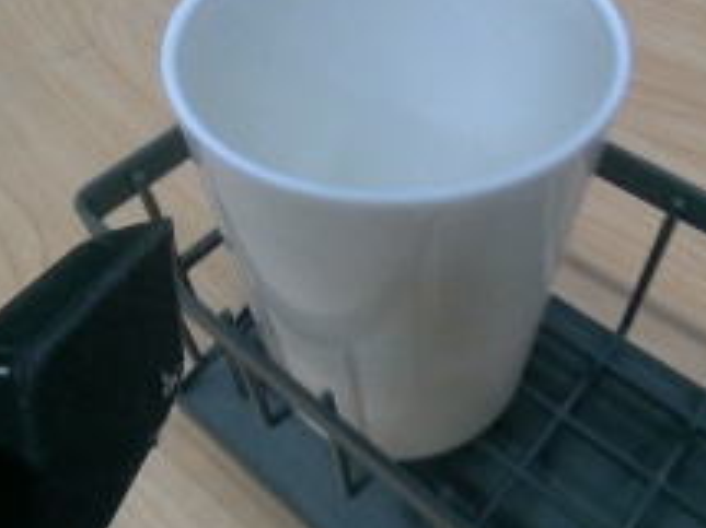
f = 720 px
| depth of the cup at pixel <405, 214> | 94 mm |
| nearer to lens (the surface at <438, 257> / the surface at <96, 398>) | the surface at <96, 398> |
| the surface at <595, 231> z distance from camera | 271 mm |
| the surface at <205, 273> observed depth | 271 mm |
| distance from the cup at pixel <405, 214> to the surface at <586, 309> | 176 mm |
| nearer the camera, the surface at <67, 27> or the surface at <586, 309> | the surface at <586, 309> |
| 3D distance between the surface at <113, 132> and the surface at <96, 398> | 271 mm |
